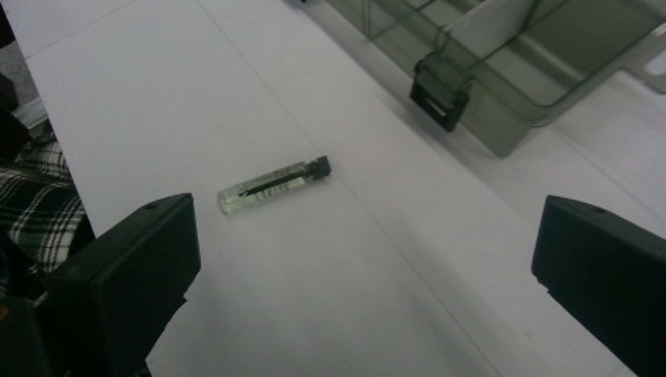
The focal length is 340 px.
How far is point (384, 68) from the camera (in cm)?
18.1
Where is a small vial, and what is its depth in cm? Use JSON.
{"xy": [302, 173], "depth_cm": 15.5}
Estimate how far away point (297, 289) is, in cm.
14.2
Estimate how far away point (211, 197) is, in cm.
16.2
